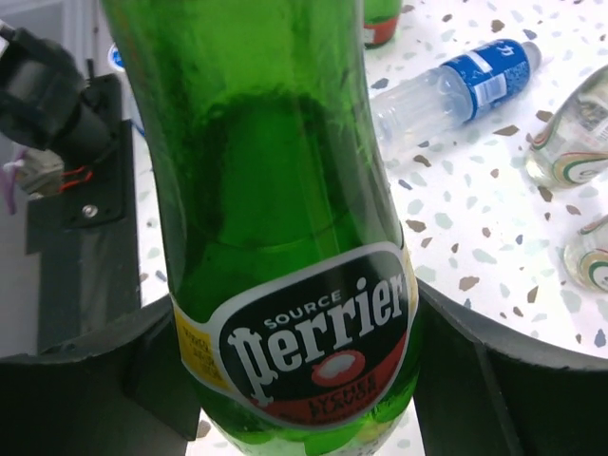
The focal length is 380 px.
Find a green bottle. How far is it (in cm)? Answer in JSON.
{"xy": [294, 292], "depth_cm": 7.6}
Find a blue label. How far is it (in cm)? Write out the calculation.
Location: (495, 70)
Edges: (479, 47), (504, 102)
Apparent size = √((504 − 479)² + (102 − 47)²) = 60 px
Physical size ≈ 5.9 cm
Depth = focal length × physical size / apparent size = 380 × 5.9 / 60 = 37.4 cm
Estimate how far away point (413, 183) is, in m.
0.393
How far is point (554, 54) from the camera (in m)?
0.420
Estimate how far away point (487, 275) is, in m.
0.358
